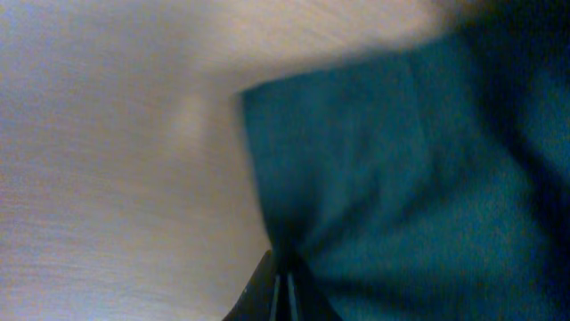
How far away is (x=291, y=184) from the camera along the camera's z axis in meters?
0.132

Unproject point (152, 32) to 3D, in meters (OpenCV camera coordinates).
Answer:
(-0.068, -0.066, 0.150)

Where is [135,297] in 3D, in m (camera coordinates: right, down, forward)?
(-0.063, 0.060, 0.124)

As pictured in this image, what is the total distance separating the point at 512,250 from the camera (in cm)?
13.7

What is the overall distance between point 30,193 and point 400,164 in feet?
0.584

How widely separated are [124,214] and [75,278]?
3.4 centimetres

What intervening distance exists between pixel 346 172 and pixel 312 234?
0.033m

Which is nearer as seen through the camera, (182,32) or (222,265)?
(222,265)

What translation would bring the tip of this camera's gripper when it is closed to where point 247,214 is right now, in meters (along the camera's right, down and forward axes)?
(-0.015, -0.010, 0.033)

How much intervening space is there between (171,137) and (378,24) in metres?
0.116

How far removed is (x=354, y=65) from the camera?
0.466 ft

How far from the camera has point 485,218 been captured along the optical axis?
0.139 meters

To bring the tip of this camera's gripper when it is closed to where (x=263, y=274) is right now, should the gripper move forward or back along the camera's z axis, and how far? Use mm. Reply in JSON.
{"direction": "back", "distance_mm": 21}

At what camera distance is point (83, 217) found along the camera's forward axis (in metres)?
0.132

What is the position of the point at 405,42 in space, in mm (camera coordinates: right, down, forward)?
(62, -59, 146)

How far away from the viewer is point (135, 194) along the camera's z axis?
13.3cm

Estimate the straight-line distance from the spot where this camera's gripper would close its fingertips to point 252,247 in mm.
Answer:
33

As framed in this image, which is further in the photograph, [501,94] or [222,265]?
[501,94]

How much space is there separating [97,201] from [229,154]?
0.065 meters

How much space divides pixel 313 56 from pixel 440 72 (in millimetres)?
67

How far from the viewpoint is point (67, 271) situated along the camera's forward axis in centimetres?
12.8

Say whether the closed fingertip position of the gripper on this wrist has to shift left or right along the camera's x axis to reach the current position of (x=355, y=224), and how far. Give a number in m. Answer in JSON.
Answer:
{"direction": "right", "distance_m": 0.034}

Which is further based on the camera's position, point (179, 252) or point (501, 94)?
point (501, 94)

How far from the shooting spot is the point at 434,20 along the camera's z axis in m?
0.147

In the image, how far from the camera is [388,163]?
0.140 metres
